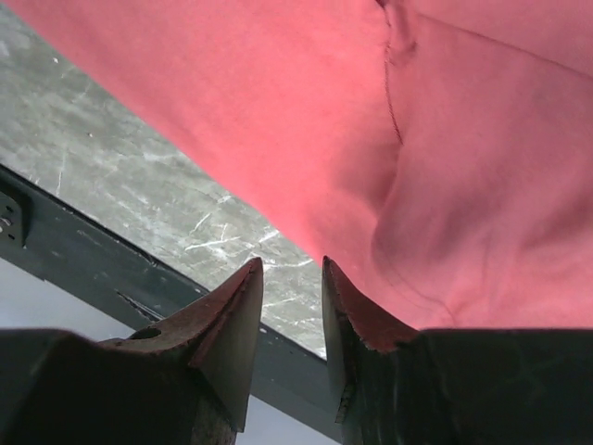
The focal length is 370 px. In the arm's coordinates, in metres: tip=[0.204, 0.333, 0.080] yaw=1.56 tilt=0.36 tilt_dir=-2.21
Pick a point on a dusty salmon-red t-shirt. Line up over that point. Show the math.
Dusty salmon-red t-shirt: at (410, 138)
Where the gripper would land: (330, 184)
Offset right in the picture ≈ 0.038 m
Offset up in the picture ≈ 0.033 m
Picture right, in the arm's axes = (cos(yaw), sin(yaw)) = (cos(1.56), sin(1.56)) = (0.011, 1.000)
Picture up, in the arm's axes = (-sin(yaw), cos(yaw)) = (-1.000, 0.011)
Move = offset right × picture right + offset up × picture up = 0.038 × (0.011, 1.000) + 0.033 × (-1.000, 0.011) = (-0.033, 0.038) m
Goal = tip + move = (0.204, 0.333) + (-0.033, 0.038) = (0.171, 0.371) m
Distance to move = √((-0.033)² + 0.038²) = 0.050 m
Already lined up (within 0.02 m)? 0.050 ≥ 0.02, so no
